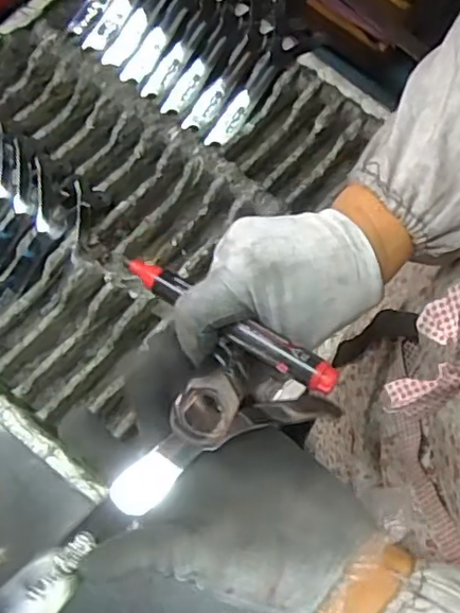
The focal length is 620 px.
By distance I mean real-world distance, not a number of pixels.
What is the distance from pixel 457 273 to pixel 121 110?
0.52 m

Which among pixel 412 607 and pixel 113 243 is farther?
pixel 113 243

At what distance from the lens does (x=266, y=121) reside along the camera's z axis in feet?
2.49

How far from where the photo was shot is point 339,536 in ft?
0.94

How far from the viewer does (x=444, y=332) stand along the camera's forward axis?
26.7 cm

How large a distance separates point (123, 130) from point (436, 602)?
2.018 ft

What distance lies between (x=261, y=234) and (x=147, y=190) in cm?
43.4

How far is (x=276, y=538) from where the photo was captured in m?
0.28

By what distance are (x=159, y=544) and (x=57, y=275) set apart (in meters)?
0.45

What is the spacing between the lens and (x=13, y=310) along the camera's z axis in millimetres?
672

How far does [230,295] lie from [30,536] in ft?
1.73

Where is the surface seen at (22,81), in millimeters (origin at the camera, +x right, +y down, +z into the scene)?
(-241, -265, 768)

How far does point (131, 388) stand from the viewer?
0.34m

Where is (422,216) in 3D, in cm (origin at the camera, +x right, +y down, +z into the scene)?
(10.3, -4.8, 32.5)

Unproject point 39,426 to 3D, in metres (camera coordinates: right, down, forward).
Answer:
(-0.176, 0.114, 0.605)

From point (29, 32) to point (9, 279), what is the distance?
1.005ft

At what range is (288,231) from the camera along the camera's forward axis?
0.32 m

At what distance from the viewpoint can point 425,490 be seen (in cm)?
38.4

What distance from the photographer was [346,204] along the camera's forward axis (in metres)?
0.35

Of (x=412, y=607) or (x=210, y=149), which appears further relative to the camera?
(x=210, y=149)
